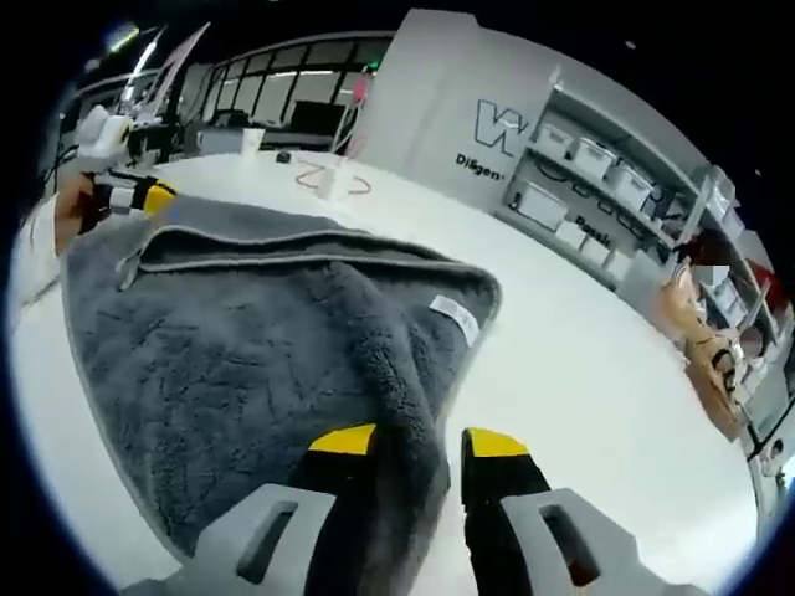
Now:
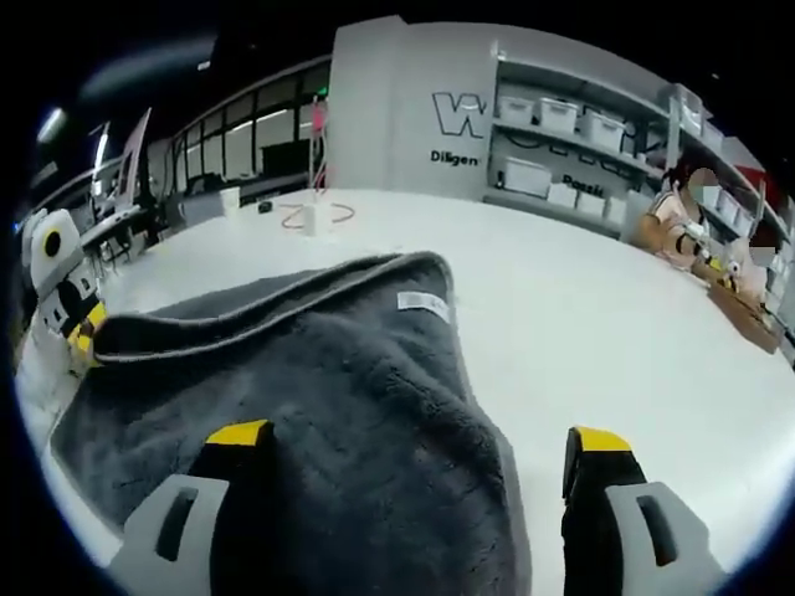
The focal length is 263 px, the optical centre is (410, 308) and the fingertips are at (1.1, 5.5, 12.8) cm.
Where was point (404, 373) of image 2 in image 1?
[393, 357]
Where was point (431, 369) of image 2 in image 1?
[424, 373]
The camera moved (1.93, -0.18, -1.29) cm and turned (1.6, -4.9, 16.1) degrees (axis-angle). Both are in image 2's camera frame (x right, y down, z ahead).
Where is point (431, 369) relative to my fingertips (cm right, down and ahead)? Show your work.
Same point in image 1: (424, 373)
Lens distortion: small
Corrected for the turn = (424, 373) rotated by (-1.6, 4.9, -16.1) degrees = (466, 372)
Shift in x = 466 - 431 = 35 px
Pixels from centre = 466 - 410 = 56 px
Depth = (focal length · move right - pixels from centre · move ahead) / shift = (263 · 1.93 - 56 · (-1.29)) / 35 = (507.59 - (-72.24)) / 35 = 579.83 / 35 = 16.6 cm
Right of the camera = (x - centre x) · depth / focal length = (431 - 410) · 16.6 / 263 = 1.3 cm
Down from the camera = (y - centre y) · depth / focal length = (369 - 308) · 16.6 / 263 = 3.9 cm
From the fingertips = (right, down, depth) - fingertips = (1.3, 3.9, 16.6) - (1.1, 5.5, 12.8) = (0.2, -1.6, 3.8) cm
Would the fingertips close on that exact spot? no
